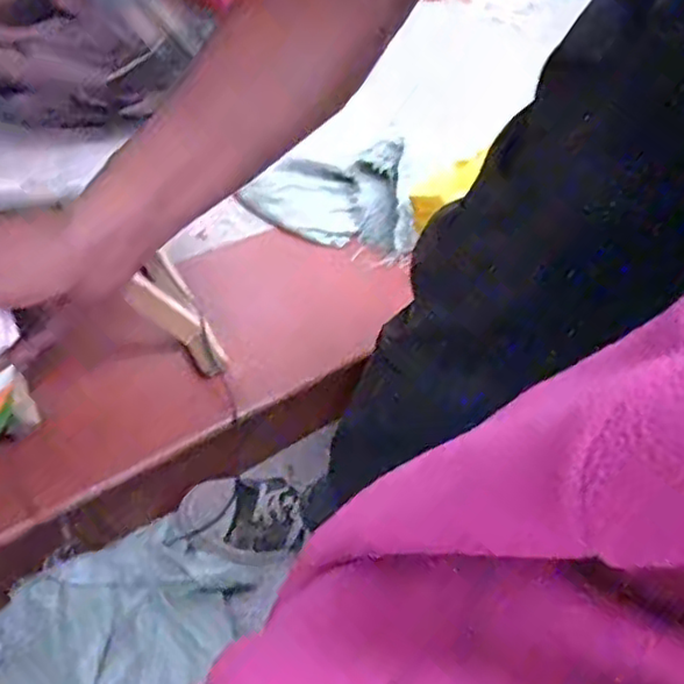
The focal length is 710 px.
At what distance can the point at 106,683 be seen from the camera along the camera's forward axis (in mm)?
642

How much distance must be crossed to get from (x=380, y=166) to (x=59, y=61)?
620 mm

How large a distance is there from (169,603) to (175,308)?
0.323 meters

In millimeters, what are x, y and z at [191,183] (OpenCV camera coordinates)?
(-95, -100, 449)

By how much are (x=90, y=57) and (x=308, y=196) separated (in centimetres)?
55.5

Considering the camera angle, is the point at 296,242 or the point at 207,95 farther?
the point at 296,242

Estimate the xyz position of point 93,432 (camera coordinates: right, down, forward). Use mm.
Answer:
(-273, 99, 779)

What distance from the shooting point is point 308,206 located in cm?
107.9

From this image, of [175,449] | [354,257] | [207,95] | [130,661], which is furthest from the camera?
[354,257]

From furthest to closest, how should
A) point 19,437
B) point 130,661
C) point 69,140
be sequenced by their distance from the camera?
point 19,437 > point 130,661 > point 69,140

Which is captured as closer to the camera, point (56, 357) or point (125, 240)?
point (125, 240)

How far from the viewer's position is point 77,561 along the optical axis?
28.16 inches

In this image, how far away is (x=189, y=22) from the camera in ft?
1.880

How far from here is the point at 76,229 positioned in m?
0.432

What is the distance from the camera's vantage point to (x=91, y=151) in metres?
0.588

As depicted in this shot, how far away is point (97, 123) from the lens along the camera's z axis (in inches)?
22.77

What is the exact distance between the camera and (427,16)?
1.199m

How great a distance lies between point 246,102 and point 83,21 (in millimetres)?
200

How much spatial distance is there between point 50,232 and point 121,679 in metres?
0.428

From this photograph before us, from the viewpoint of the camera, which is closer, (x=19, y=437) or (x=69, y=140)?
(x=69, y=140)

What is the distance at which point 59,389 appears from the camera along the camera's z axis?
30.07 inches

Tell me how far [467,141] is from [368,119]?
605 mm

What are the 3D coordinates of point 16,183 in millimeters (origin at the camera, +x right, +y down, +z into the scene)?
(-262, -128, 572)
